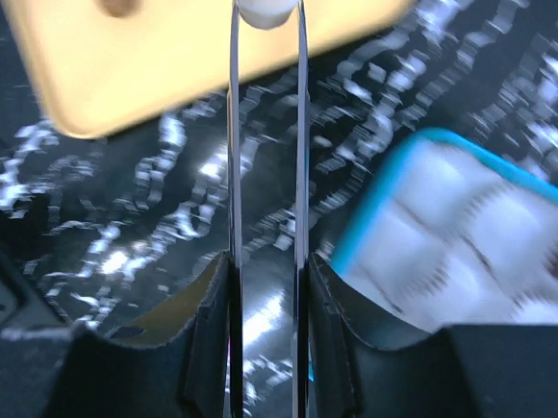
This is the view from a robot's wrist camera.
How far back from the lens is the surface at (150, 112)? Use cm. Roughly is fine. -> roughly 30 cm
How much distance separates the camera from the surface at (1, 135)? Use cm. Roughly is fine. -> roughly 32 cm
Estimate how far from the lens the surface at (218, 211) is. Use cm. Roughly is fine. -> roughly 30 cm
how far away is the surface at (222, 134) from the camera in this shot
Use cm. Roughly is fine. -> roughly 30 cm
How far do you reckon the surface at (222, 134) is from the surface at (218, 211)? Use cm. Roughly is fine. -> roughly 6 cm
Find the distance between the surface at (201, 150) and the surface at (150, 112). Use cm. Roughly is fine. -> roughly 5 cm
